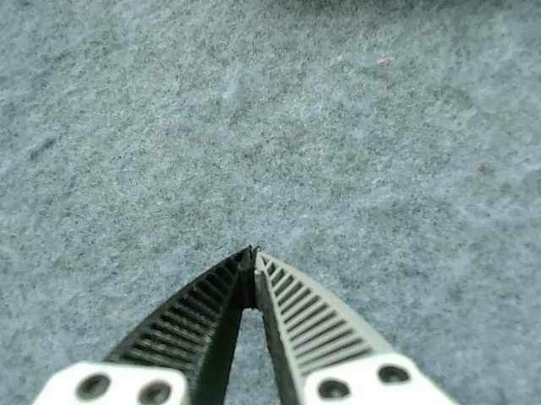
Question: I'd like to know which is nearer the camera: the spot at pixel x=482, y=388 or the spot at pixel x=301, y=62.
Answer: the spot at pixel x=482, y=388

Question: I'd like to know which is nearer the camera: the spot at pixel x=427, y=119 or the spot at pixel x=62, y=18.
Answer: the spot at pixel x=427, y=119

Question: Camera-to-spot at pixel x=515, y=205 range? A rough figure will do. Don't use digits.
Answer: one hundred twenty-seven millimetres

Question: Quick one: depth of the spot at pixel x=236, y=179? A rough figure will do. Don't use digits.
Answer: one hundred forty-eight millimetres

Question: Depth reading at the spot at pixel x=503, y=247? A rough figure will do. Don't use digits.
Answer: one hundred twenty-six millimetres

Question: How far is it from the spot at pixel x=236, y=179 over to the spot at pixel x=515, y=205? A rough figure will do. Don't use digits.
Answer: ninety-seven millimetres

